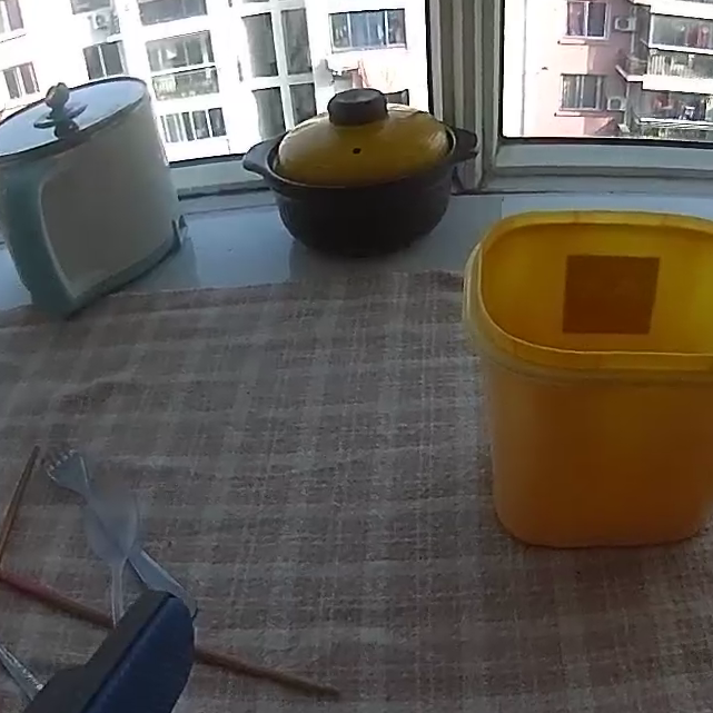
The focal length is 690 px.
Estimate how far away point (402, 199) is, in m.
0.522
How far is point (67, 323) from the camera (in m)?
0.510
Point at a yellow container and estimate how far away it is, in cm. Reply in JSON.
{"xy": [632, 398], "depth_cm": 26.3}
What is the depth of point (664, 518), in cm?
33.3
